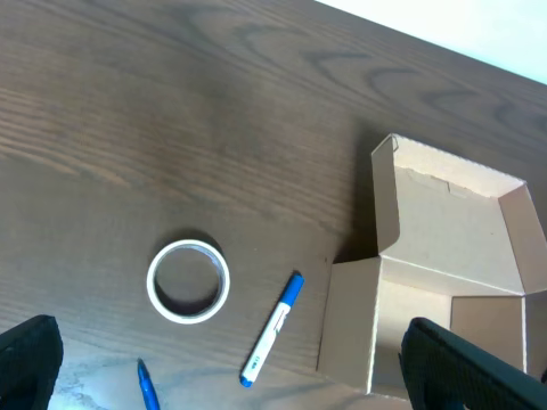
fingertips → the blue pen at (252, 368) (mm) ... 351
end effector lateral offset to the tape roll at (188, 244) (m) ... 0.045 left
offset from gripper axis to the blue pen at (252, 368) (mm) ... 27 right; 273 down
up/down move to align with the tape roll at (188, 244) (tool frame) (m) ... 0.153 down
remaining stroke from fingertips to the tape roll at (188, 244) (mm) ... 290
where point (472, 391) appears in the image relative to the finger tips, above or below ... below
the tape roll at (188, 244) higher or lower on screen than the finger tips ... higher
